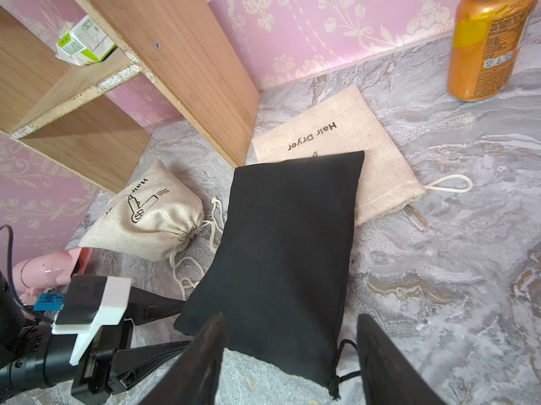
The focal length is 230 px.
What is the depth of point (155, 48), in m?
0.284
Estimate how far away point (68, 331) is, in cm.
19.8
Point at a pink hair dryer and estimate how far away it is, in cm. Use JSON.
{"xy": [44, 272], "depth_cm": 45.2}
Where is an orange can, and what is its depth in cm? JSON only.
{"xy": [490, 21], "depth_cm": 22.3}
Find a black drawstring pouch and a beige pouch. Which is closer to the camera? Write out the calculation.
Black drawstring pouch: at (274, 281), depth ≈ 22.1 cm
Beige pouch: at (339, 127), depth ≈ 37.7 cm
Comparison: 22.1 < 37.7
Answer: black drawstring pouch
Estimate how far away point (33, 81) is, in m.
0.462
